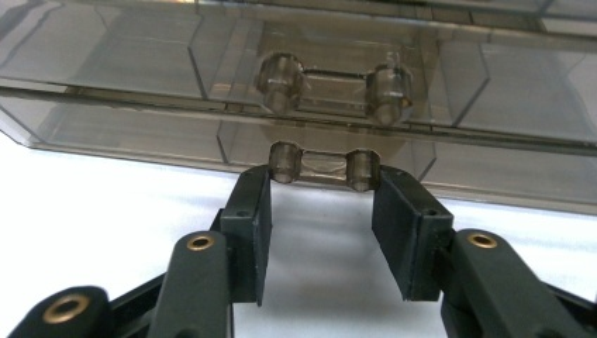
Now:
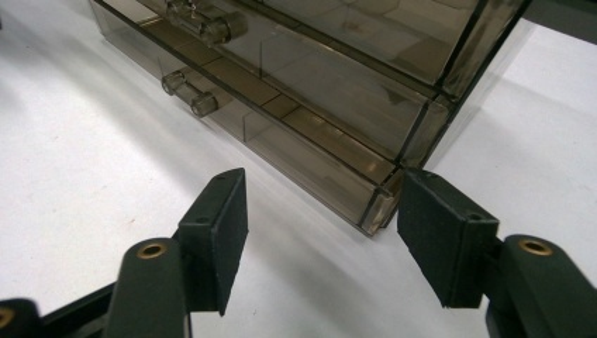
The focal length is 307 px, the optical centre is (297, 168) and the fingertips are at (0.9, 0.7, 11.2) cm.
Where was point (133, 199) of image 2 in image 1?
out of view
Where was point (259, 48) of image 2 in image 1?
[481, 86]
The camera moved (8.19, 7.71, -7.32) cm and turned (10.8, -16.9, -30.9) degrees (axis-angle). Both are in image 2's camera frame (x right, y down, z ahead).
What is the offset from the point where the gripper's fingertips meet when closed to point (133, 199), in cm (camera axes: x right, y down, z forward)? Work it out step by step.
Match in image 1: out of view, so can't triangulate
Estimated depth ≈ 13.8 cm
Right of the camera = (x - centre x) × depth / focal length = (133 - 297) × 13.8 / 307 = -7.4 cm
Down from the camera = (y - centre y) × depth / focal length = (199 - 168) × 13.8 / 307 = 1.4 cm
Offset = (right, down, depth) - fingertips = (-7.4, 1.4, 13.8) - (0.9, 0.7, 11.2) = (-8.3, 0.7, 2.6) cm
Between the fingers? no
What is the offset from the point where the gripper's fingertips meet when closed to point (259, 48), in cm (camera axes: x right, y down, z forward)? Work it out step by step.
Match in image 1: (481, 86)
Lens distortion: small
With the camera's turn undone = (481, 86) rotated by (-10.8, 16.9, 30.9) degrees = (638, 292)
Disparity in x = 638 - 259 = 379 px
Pixels from centre = 638 - 297 = 341 px
Depth = (focal length × move right - pixels from centre × move ahead) / disparity = (307 × 8.19 - 341 × (-7.32)) / 379 = (2514.33 - (-2496.12)) / 379 = 5010.45 / 379 = 13.2 cm
Right of the camera = (x - centre x) × depth / focal length = (259 - 297) × 13.2 / 307 = -1.6 cm
Down from the camera = (y - centre y) × depth / focal length = (48 - 168) × 13.2 / 307 = -5.2 cm
Offset = (right, down, depth) - fingertips = (-1.6, -5.2, 13.2) - (0.9, 0.7, 11.2) = (-2.5, -5.9, 2.0) cm
Between the fingers? no
